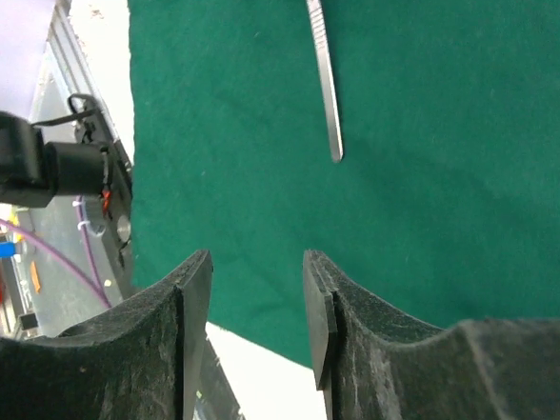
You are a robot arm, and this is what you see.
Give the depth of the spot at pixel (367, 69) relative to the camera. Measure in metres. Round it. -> 0.21
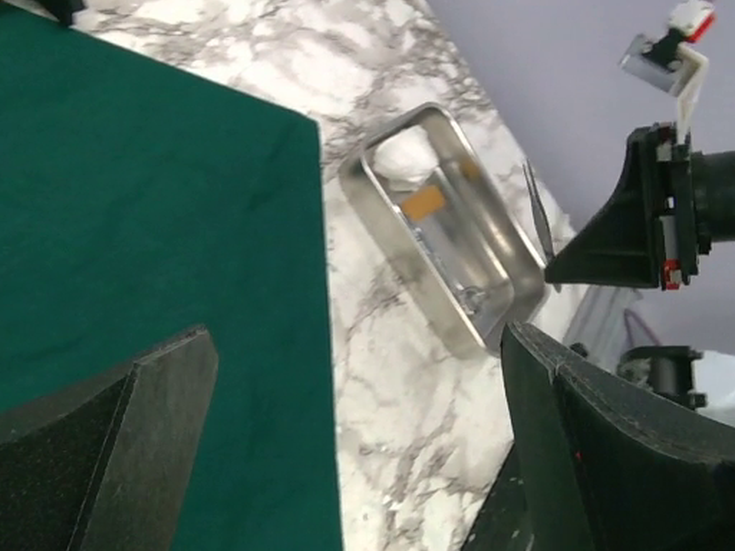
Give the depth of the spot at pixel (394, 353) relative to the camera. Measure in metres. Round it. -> 0.49
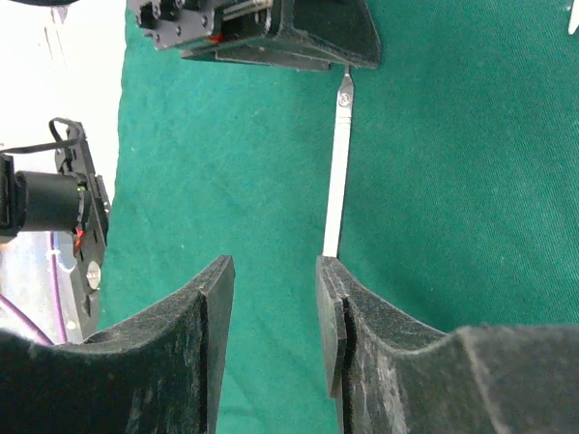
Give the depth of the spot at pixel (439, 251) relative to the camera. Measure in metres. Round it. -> 0.17
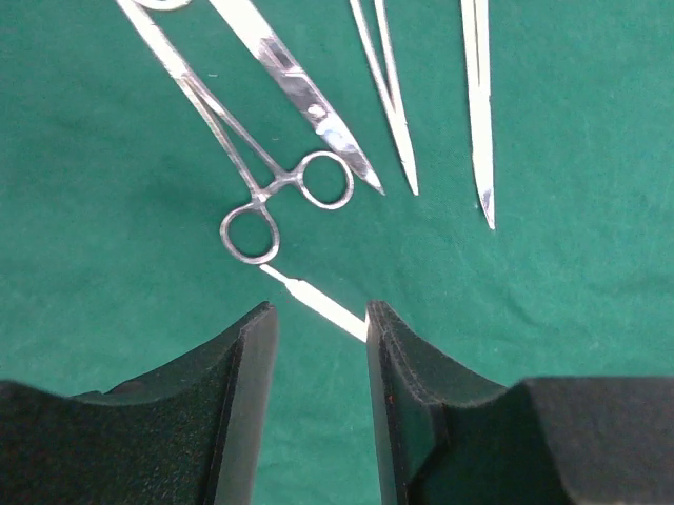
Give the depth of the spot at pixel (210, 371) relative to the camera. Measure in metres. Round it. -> 0.08
